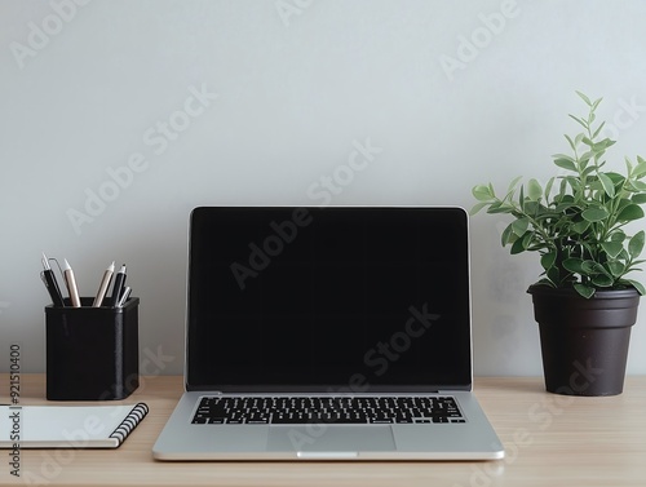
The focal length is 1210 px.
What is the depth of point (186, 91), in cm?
143.6
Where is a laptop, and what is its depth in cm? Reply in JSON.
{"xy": [328, 336], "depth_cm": 133.7}
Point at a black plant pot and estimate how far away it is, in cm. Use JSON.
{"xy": [584, 339], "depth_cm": 130.5}
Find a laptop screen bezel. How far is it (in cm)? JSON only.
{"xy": [319, 386], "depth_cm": 132.1}
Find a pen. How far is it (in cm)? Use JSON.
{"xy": [52, 283], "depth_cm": 132.5}
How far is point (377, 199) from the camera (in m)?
1.438
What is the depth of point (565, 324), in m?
1.309
